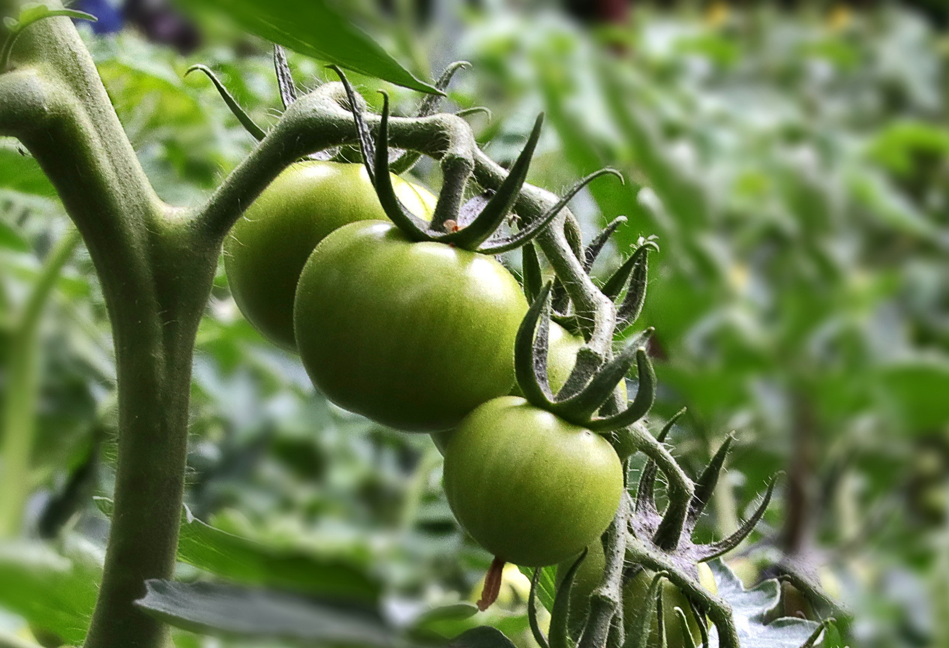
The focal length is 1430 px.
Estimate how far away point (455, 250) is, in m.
0.380
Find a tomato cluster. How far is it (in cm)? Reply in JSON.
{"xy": [424, 355], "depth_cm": 37.3}
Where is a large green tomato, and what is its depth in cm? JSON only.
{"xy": [406, 326], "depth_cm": 37.1}
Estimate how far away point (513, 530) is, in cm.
36.7
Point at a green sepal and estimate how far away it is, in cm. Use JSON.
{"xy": [387, 188], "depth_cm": 36.9}
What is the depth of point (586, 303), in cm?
38.5
